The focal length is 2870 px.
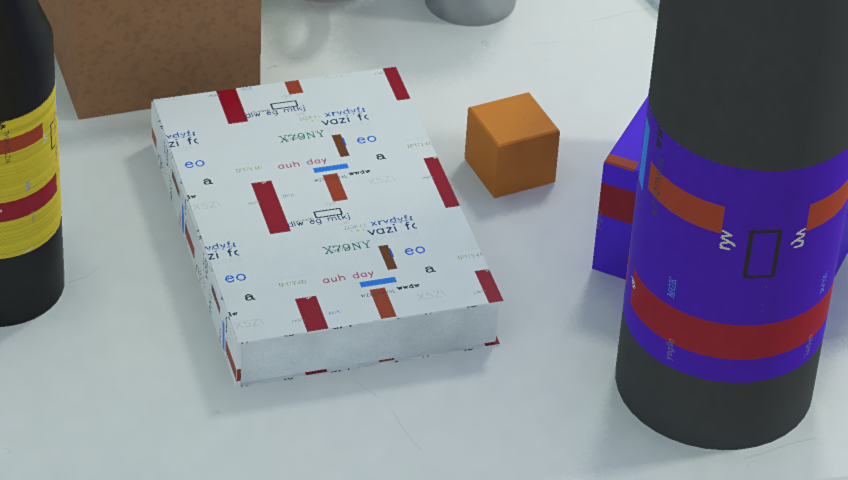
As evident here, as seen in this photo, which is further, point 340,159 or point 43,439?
point 340,159

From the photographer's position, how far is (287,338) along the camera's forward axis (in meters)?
1.251

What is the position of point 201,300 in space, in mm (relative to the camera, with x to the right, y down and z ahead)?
(-101, 27, 1302)

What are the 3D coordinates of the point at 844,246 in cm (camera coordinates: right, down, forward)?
(19.5, 0.3, 133.3)

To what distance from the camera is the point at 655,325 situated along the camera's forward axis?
1.217 meters

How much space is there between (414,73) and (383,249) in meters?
0.171

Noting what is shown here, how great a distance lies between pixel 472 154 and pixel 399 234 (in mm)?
91

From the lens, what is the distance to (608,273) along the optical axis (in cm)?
132.7

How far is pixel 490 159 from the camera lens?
1.358m

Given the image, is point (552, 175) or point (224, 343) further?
point (552, 175)

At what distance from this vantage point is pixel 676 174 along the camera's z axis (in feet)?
3.816

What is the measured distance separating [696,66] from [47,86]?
283 mm

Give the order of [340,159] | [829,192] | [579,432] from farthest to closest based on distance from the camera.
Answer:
[340,159] → [579,432] → [829,192]

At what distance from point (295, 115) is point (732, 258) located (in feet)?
0.907

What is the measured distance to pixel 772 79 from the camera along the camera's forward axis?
111.4 cm

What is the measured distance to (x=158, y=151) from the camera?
1.372 m

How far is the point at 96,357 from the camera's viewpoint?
4.167ft
